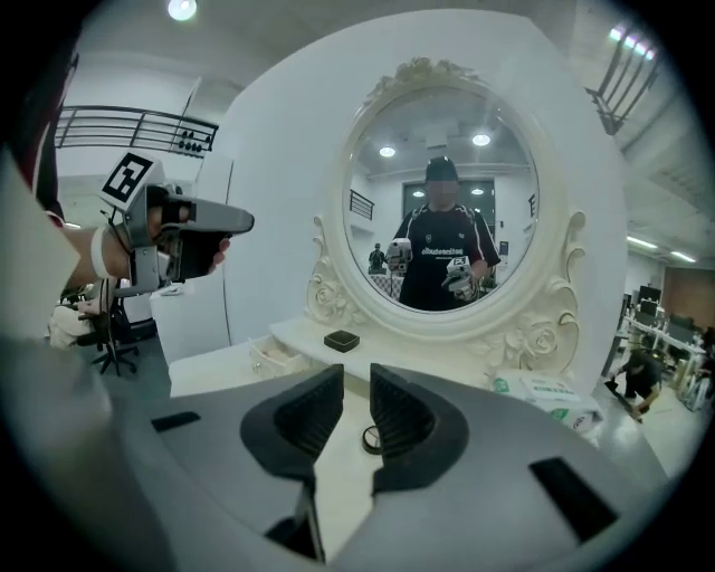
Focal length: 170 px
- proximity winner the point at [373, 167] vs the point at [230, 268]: The point at [373, 167].
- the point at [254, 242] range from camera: 0.80 meters.
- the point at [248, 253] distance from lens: 0.85 meters.
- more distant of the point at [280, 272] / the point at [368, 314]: The point at [280, 272].
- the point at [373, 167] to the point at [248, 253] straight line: 0.81 meters.
